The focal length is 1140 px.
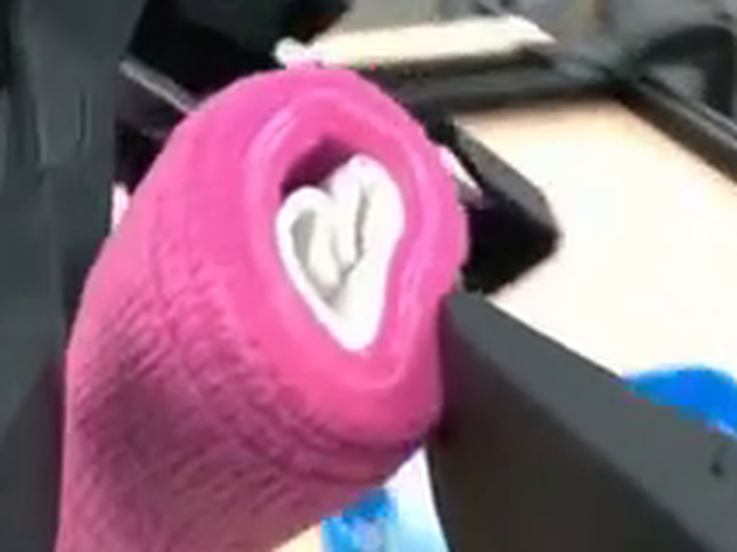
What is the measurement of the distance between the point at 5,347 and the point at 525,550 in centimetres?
4.2

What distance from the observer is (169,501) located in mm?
106

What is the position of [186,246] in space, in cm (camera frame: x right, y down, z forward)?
(-1.6, -0.3, 9.9)

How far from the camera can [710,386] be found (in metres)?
0.42

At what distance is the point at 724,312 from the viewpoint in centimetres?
56.7

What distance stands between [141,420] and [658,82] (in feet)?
2.36

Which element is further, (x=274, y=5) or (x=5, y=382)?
(x=274, y=5)

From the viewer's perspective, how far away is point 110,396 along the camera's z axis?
0.10 meters

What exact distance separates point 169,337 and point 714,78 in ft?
2.49

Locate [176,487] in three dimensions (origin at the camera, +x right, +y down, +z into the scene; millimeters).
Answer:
(-18, 19, 104)

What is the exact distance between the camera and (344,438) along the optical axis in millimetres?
98

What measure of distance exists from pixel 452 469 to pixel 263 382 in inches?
0.69

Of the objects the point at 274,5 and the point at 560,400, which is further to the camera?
the point at 274,5

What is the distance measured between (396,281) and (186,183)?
0.02m

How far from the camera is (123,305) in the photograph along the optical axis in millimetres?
103

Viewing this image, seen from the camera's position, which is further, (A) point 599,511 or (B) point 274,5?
(B) point 274,5

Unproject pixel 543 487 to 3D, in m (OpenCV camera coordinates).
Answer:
(0.011, 0.014, 0.085)

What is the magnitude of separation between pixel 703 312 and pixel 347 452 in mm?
491

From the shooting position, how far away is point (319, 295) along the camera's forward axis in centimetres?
10.2

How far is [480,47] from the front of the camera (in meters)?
0.82

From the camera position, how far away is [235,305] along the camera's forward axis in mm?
96
